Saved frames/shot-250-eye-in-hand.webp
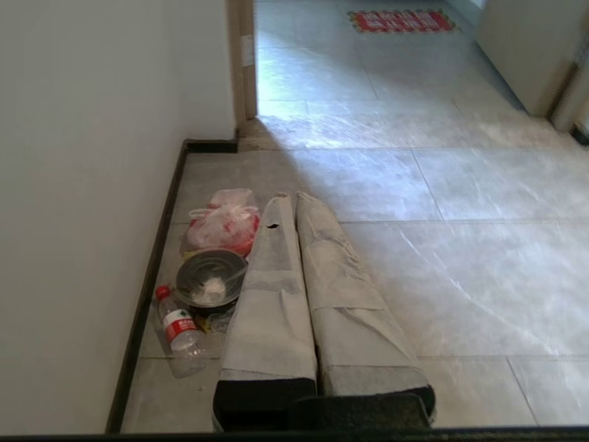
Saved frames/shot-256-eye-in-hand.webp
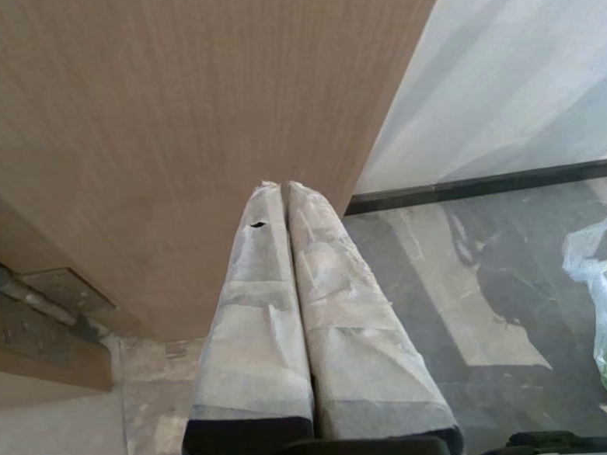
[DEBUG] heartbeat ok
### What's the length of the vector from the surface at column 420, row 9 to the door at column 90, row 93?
0.4 feet.

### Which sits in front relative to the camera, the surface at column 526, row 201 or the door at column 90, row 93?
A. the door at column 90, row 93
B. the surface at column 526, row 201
A

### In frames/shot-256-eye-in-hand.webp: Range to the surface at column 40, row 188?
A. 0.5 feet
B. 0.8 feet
B

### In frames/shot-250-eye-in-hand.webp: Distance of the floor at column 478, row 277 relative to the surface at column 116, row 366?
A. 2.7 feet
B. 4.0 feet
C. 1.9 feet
A

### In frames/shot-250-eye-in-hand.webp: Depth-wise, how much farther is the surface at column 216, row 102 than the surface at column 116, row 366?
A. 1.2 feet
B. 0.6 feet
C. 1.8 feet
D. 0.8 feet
C

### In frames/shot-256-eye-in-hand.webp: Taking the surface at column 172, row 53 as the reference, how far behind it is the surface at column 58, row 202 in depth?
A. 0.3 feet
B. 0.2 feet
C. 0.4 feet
A

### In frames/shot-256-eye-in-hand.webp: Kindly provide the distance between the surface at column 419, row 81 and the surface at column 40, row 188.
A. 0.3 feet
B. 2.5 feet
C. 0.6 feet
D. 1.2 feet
D

